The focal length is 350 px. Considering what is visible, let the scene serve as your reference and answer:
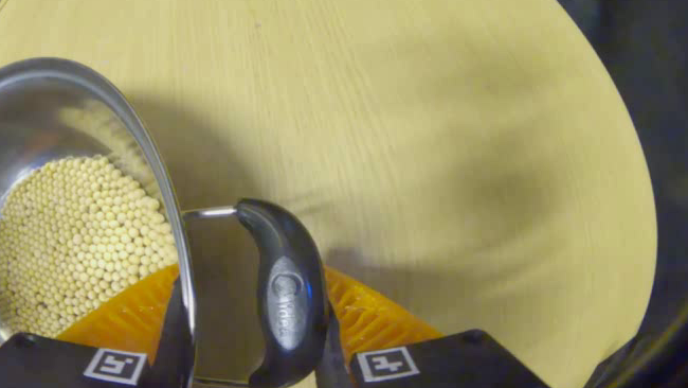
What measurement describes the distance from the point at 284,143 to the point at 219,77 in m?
0.059

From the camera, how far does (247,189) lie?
152 mm

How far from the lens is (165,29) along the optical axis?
17.5cm

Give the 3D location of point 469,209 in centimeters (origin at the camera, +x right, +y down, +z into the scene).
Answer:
(5.8, 1.0, 15.0)

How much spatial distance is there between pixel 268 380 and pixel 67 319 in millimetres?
129

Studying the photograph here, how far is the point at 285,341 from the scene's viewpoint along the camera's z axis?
0.087 metres

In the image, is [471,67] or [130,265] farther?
[471,67]

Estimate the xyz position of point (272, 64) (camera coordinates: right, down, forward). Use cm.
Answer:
(-3.6, -7.9, 16.7)

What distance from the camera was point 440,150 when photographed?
15.7 centimetres

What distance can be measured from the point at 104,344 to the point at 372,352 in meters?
0.070

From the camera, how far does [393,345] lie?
9.1cm

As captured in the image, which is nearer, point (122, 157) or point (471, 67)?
point (122, 157)

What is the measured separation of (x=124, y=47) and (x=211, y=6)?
6.9 centimetres

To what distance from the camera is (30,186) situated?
0.144 m

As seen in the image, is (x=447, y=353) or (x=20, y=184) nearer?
(x=447, y=353)

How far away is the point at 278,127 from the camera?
0.521 ft

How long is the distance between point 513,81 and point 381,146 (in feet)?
0.297

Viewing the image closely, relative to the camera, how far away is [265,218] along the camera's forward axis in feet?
0.301

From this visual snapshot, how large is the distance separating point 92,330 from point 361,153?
13.3 cm

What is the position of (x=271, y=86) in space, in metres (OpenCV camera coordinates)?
(-0.036, -0.063, 0.164)

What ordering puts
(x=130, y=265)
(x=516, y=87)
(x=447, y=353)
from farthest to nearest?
(x=516, y=87) → (x=130, y=265) → (x=447, y=353)

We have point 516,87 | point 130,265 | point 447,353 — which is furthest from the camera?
point 516,87

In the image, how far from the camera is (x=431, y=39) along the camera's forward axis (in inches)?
6.73
